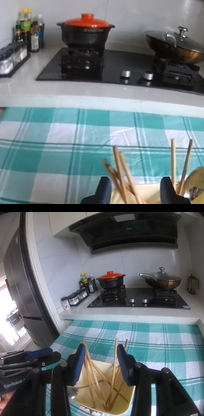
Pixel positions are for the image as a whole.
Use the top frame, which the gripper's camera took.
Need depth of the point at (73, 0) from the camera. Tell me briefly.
The point at (73, 0) is at a depth of 35.8 inches.

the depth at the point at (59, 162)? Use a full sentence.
The camera sees the point at (59, 162) at a depth of 16.1 inches.

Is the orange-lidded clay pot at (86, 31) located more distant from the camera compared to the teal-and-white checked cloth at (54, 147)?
yes

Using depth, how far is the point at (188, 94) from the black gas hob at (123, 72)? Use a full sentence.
The direct distance between the point at (188, 94) and the black gas hob at (123, 72) works out to 10.4 inches.

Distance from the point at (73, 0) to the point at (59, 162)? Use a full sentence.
The distance of the point at (59, 162) from the point at (73, 0) is about 34.8 inches.

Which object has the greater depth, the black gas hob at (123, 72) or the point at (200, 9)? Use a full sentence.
Of the two, the black gas hob at (123, 72) and the point at (200, 9), the farther is the point at (200, 9).

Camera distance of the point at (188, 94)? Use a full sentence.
From the viewpoint of this photo, the point at (188, 94) is 25.3 inches away.

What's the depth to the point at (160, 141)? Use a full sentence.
The range from the camera to the point at (160, 141) is 19.1 inches.

